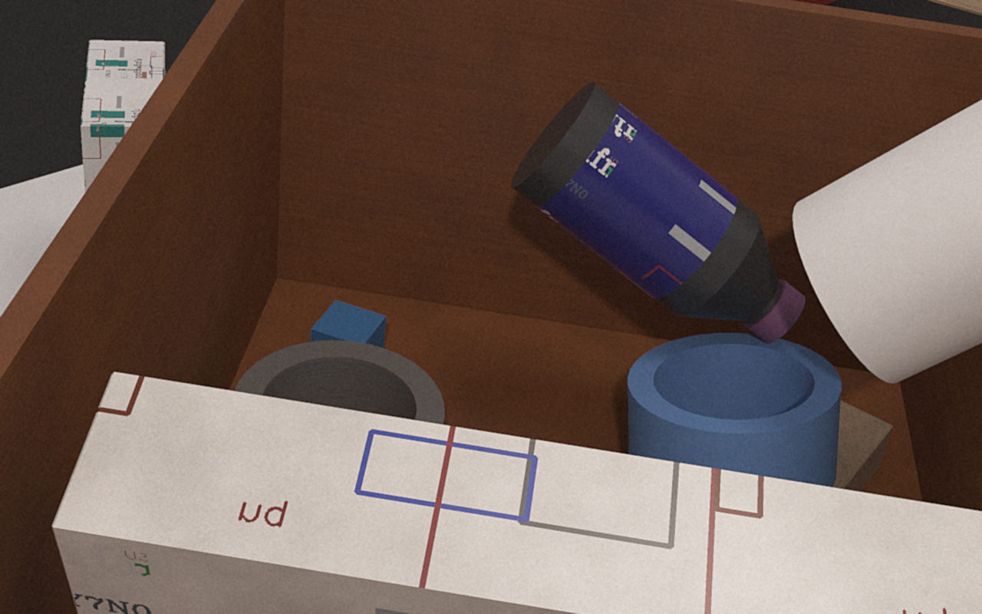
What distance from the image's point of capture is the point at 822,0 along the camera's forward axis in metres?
3.19

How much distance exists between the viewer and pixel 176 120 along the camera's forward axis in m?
0.59

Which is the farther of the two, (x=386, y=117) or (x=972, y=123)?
(x=386, y=117)

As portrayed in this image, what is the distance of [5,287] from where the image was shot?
0.83m

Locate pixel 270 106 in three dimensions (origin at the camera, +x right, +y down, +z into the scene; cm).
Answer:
(-11.8, -10.7, 76.9)

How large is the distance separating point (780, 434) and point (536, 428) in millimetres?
173

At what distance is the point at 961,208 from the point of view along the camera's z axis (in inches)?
22.32

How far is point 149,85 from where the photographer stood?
739mm

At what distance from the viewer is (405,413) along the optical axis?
732 millimetres

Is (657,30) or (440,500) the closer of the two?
(440,500)

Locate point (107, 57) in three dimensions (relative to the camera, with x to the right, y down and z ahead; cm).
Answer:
(-20.3, -13.2, 75.9)

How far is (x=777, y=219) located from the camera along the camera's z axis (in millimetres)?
804

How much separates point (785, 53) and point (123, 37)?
2.17m

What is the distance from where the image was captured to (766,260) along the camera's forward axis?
693mm

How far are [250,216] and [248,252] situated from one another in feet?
0.07

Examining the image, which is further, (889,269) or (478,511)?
(889,269)

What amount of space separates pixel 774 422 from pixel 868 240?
0.339ft
